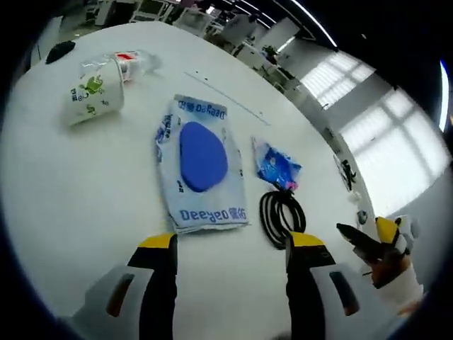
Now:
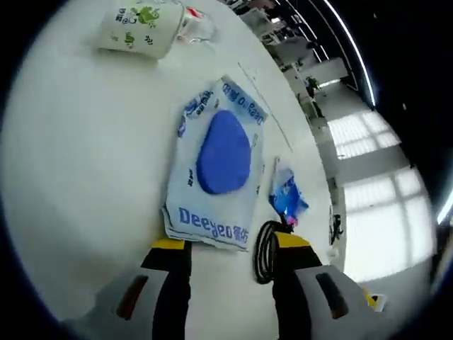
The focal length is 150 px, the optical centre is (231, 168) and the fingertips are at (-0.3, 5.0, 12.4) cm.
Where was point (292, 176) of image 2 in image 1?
[270, 148]
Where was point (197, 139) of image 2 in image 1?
[174, 157]
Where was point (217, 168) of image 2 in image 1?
[198, 170]
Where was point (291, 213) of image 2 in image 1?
[288, 178]
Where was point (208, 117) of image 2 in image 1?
[176, 135]
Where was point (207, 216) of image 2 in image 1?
[202, 209]
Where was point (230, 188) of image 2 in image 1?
[215, 181]
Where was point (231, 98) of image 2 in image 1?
[189, 110]
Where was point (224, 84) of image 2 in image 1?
[179, 102]
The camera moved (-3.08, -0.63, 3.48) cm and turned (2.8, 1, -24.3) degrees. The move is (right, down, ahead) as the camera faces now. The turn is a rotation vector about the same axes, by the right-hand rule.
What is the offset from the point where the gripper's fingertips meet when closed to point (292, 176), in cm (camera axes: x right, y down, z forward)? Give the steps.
In image 1: (270, 148)
Lens distortion: too large to triangulate
Depth: about 27.6 cm
Right of the camera: about 11.9 cm
Down from the camera: about 1.5 cm
Offset = (right, down, depth) - fingertips = (11.9, 1.5, 27.6) - (-0.3, 5.0, 12.4) = (12.2, -3.5, 15.2) cm
Between the fingers? no
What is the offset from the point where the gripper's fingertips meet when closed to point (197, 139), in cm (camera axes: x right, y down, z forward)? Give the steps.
In image 1: (174, 157)
Lens distortion: too large to triangulate
Depth: about 15.1 cm
Right of the camera: about -3.6 cm
Down from the camera: about -3.0 cm
Offset = (right, down, depth) - fingertips = (-3.6, -3.0, 15.1) - (-0.3, 5.0, 12.4) = (-3.3, -8.0, 2.7) cm
Between the fingers? no
